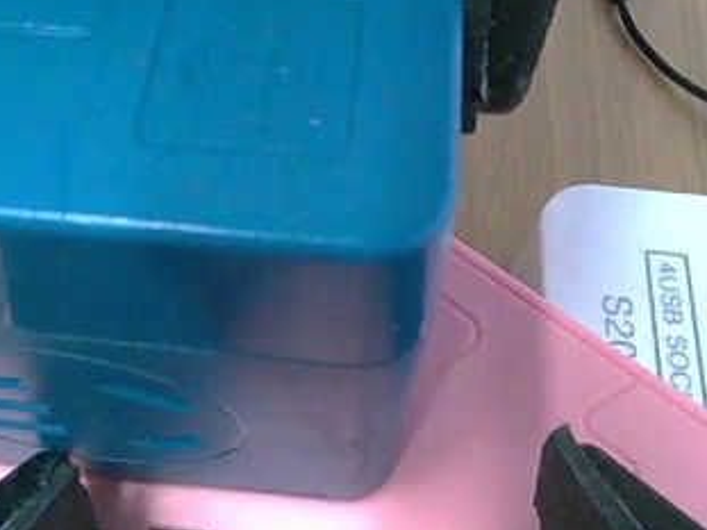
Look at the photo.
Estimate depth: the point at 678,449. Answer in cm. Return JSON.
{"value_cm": 10.6}
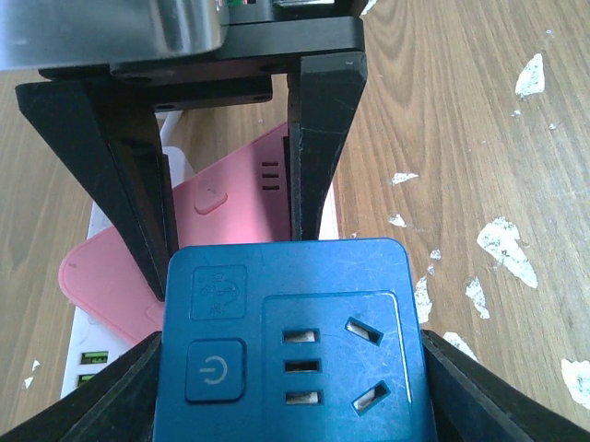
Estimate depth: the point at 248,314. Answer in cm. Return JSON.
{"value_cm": 8.2}
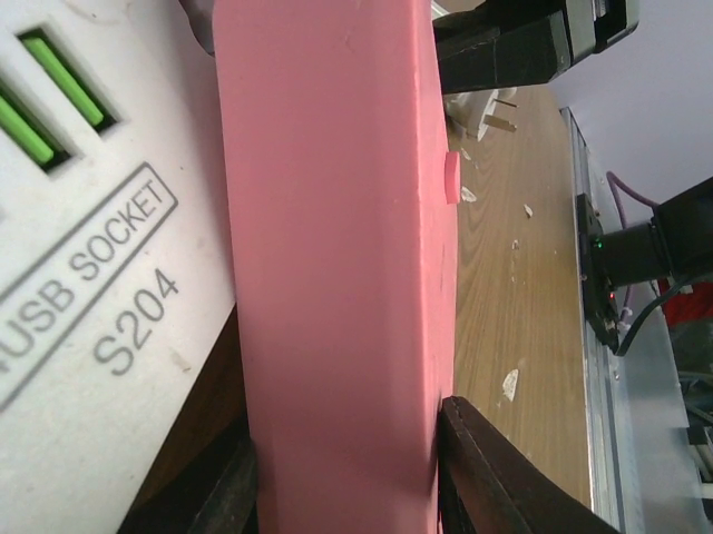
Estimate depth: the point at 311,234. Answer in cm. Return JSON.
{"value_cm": 7.3}
